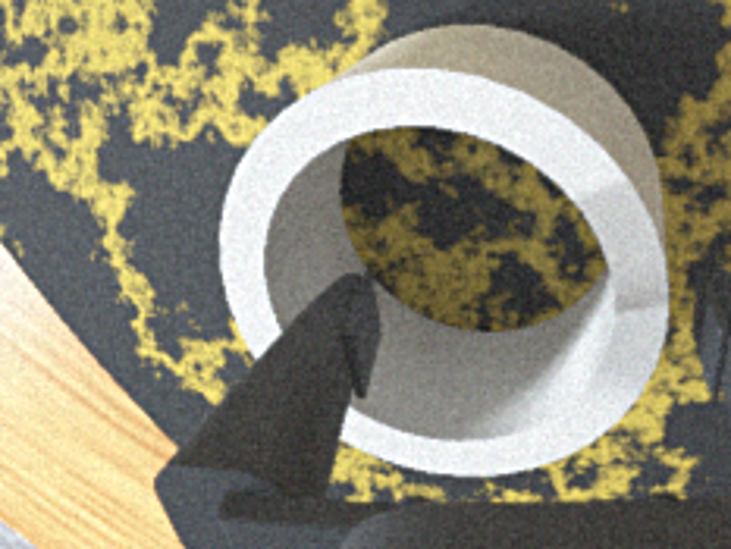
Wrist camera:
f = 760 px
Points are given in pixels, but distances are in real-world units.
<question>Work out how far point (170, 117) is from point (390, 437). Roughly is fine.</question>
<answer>roughly 4 inches</answer>
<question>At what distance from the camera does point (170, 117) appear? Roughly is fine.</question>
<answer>roughly 9 inches</answer>
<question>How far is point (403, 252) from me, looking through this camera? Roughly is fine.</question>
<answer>roughly 8 inches</answer>
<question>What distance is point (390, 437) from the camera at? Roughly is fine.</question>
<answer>roughly 7 inches</answer>
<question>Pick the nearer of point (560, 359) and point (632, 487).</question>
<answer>point (560, 359)</answer>
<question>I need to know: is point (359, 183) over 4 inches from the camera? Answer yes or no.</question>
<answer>yes</answer>
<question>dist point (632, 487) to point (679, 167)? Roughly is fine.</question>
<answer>roughly 4 inches</answer>
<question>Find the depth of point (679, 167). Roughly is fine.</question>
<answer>roughly 7 inches</answer>
